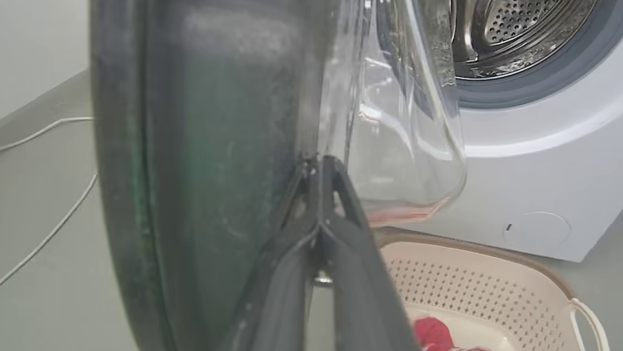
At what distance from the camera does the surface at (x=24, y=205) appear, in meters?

0.824 m

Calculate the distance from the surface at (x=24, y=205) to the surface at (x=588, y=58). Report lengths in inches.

42.3 in

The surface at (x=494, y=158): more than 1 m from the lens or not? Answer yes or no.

no

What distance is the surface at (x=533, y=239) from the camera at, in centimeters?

70.2 cm

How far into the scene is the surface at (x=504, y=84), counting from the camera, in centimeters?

55.8 cm

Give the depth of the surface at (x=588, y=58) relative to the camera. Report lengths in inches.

19.2 in

